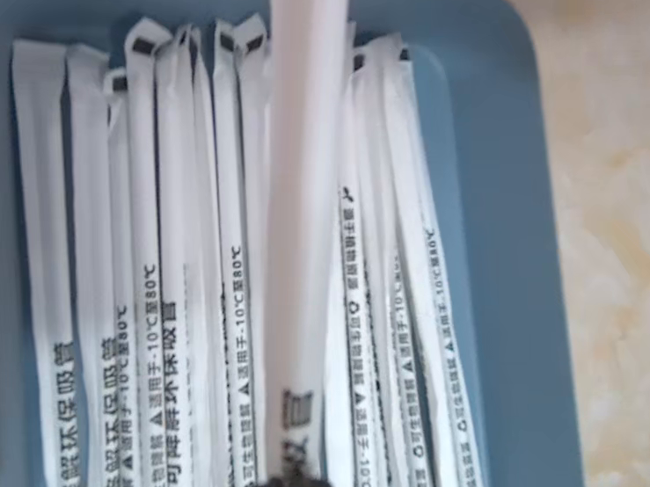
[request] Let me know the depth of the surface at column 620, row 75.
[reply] 30.5 centimetres
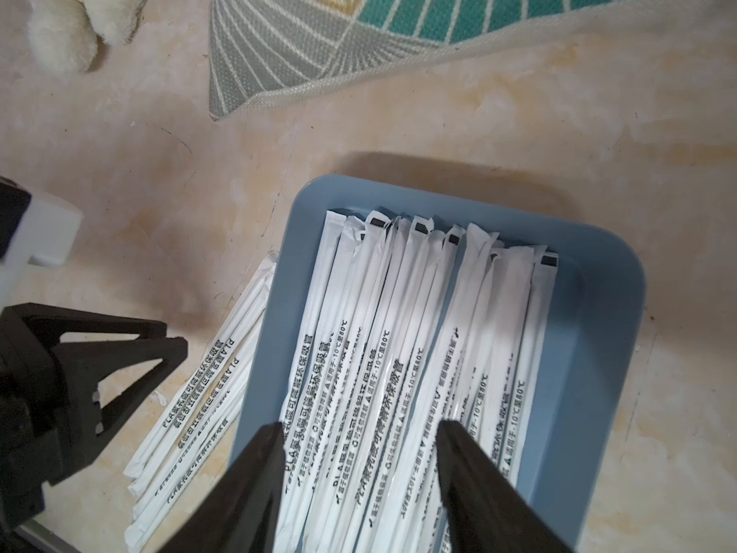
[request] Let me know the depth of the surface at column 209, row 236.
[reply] 26.2 centimetres
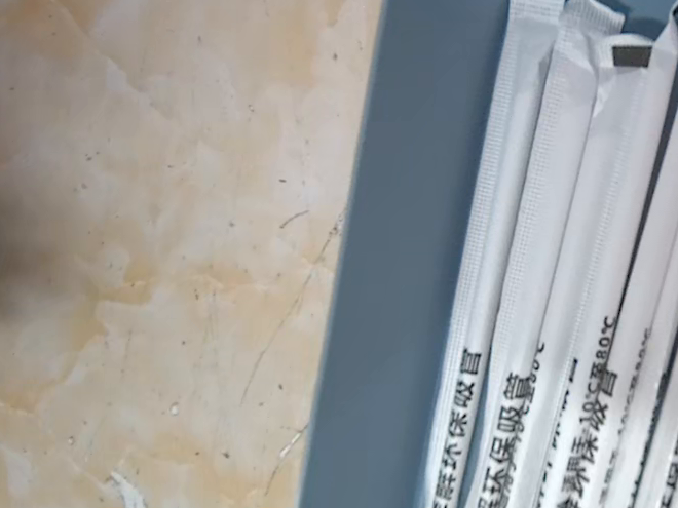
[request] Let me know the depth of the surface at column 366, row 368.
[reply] 16.8 centimetres
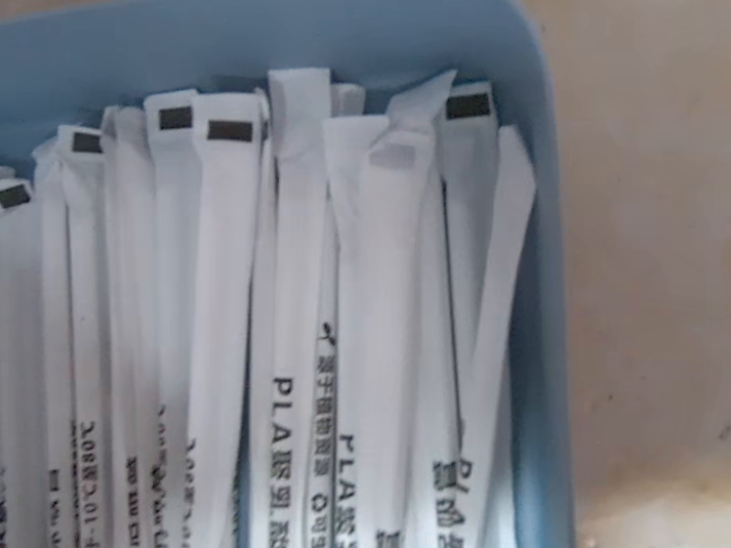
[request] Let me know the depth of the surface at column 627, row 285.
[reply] 15.5 centimetres
